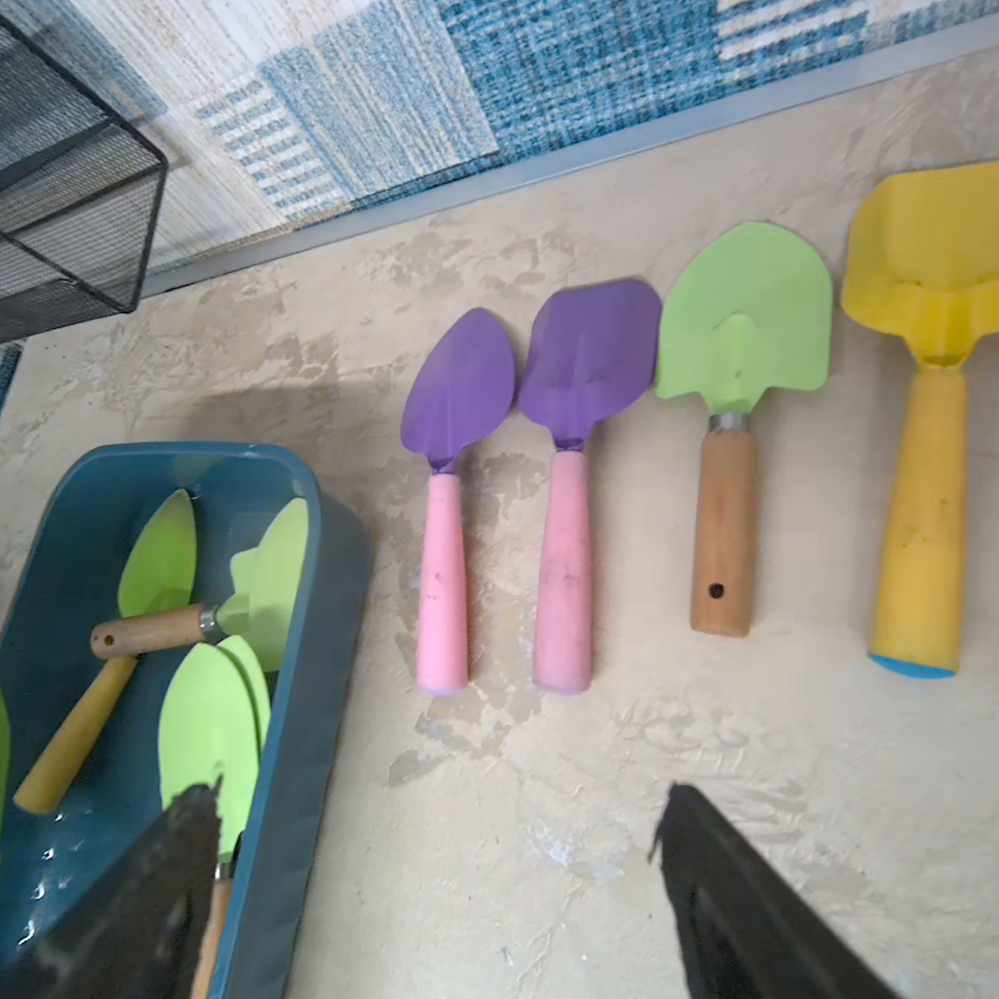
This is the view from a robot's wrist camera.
Prompt: Needed: the hand-frame displacement taking the fingertips to the green shovel at (741,317). In cm, please. Round it. Use a full sentence.
Response: My fingers reach the green shovel at (741,317) once I move 14 centimeters to the right, 3 centimeters up and 22 centimeters forward.

